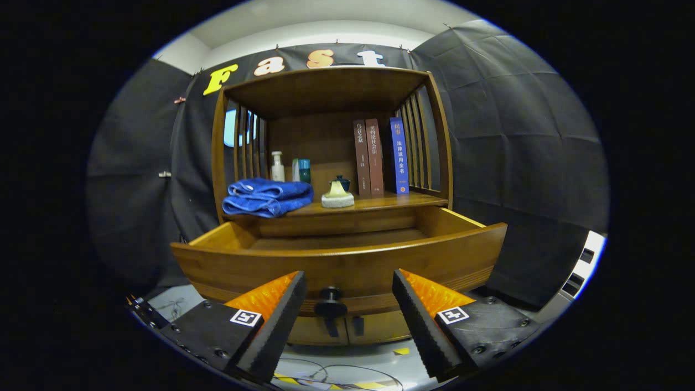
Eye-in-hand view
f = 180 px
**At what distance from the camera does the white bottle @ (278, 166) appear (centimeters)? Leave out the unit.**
55.9

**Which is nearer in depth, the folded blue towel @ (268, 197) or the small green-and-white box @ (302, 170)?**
folded blue towel

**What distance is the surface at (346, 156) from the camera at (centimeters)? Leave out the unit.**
67.9

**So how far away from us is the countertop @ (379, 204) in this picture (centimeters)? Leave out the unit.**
38.3

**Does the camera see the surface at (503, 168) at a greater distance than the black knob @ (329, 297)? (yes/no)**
Yes.

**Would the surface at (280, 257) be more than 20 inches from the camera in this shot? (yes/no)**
No.

